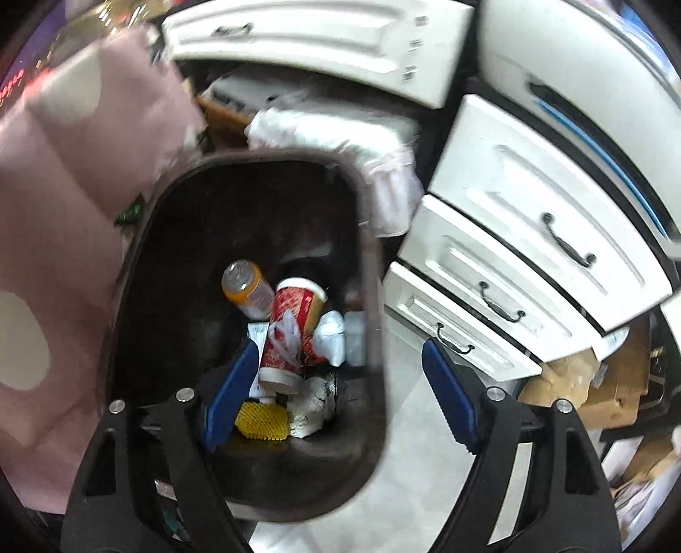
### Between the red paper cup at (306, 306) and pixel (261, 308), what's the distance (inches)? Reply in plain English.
Taking depth into account, the red paper cup at (306, 306) and pixel (261, 308) are 2.7 inches apart.

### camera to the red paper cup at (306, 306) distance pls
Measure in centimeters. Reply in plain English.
The red paper cup at (306, 306) lies at roughly 37.8 centimeters from the camera.

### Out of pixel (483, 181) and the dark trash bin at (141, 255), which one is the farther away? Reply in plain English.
Between pixel (483, 181) and the dark trash bin at (141, 255), the more distant from the lens is pixel (483, 181).

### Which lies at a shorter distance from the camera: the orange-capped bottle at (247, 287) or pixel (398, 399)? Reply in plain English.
In the depth comparison of the orange-capped bottle at (247, 287) and pixel (398, 399), the closer one is the orange-capped bottle at (247, 287).

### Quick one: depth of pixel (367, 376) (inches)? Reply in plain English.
Pixel (367, 376) appears at a camera distance of 5.7 inches.

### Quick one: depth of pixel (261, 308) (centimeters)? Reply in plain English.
Pixel (261, 308) has a depth from the camera of 36.9 centimeters.

